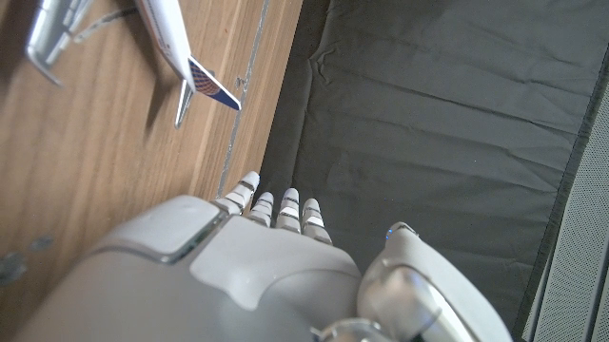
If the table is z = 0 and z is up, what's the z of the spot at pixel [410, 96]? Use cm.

33.3

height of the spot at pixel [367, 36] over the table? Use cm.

18.3

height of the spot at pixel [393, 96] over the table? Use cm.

29.0

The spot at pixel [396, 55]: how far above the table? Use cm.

26.8

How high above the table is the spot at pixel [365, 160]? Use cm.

26.1

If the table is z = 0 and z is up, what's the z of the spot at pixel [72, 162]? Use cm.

0.0

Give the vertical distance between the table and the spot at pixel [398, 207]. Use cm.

38.6

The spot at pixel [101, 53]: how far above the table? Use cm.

0.0

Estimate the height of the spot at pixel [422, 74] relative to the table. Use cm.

34.9

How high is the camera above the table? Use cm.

10.3

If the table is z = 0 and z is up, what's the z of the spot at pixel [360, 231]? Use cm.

30.1

